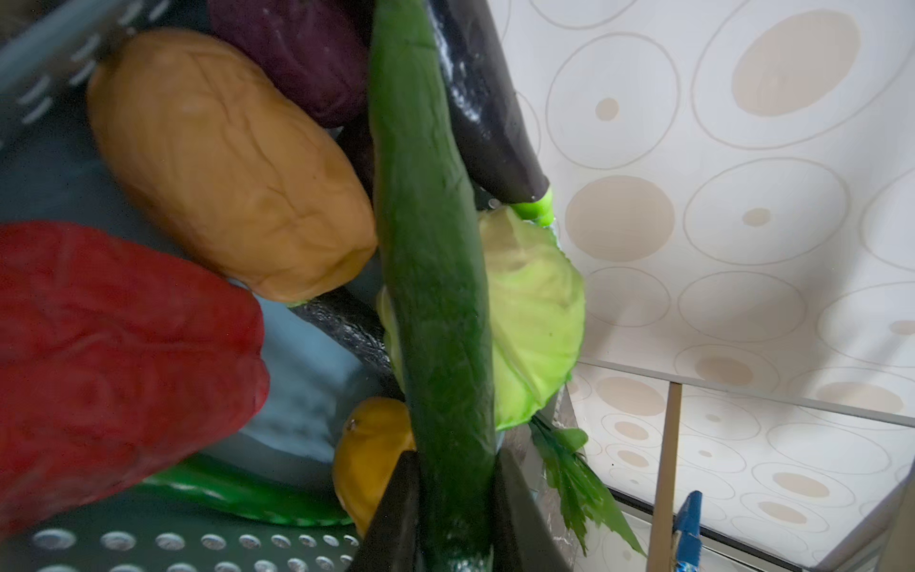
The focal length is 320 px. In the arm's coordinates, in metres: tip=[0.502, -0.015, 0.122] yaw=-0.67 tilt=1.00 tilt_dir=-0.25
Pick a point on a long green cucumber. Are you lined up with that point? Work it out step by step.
Long green cucumber: at (430, 245)
Where the gripper would land, going straight down: (275, 387)
Gap right in the picture ≈ -0.016 m (as if seen from straight overhead; perspective puts the point's pixel right of the landing spot)
Gap up in the picture ≈ 0.062 m
Picture right, in the arm's axes = (cos(yaw), sin(yaw)) = (cos(-0.67), sin(-0.67)) = (0.784, -0.621)
Picture up, in the arm's axes = (-sin(yaw), cos(yaw)) = (0.621, 0.784)
Move = gap right * picture right + gap up * picture up = -0.016 * (0.784, -0.621) + 0.062 * (0.621, 0.784) = (0.026, 0.059) m
Goal = tip + move = (0.502, -0.015) + (0.026, 0.059) = (0.528, 0.044) m
Length of the move = sqrt(0.026^2 + 0.059^2) = 0.064 m
Lined up (within 0.02 m)? 0.064 >= 0.02, so no
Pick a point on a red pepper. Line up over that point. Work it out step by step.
Red pepper: at (135, 376)
Where the gripper would land, going straight down: (275, 387)
Gap right in the picture ≈ -0.056 m
Gap up in the picture ≈ 0.037 m
Picture right, in the arm's axes = (cos(yaw), sin(yaw)) = (cos(-0.67), sin(-0.67)) = (0.784, -0.621)
Picture up, in the arm's axes = (-sin(yaw), cos(yaw)) = (0.621, 0.784)
Move = gap right * picture right + gap up * picture up = -0.056 * (0.784, -0.621) + 0.037 * (0.621, 0.784) = (-0.021, 0.064) m
Goal = tip + move = (0.502, -0.015) + (-0.021, 0.064) = (0.481, 0.049) m
Length of the move = sqrt((-0.021)^2 + 0.064^2) = 0.067 m
Lined up already (within 0.02 m)? 0.067 >= 0.02, so no
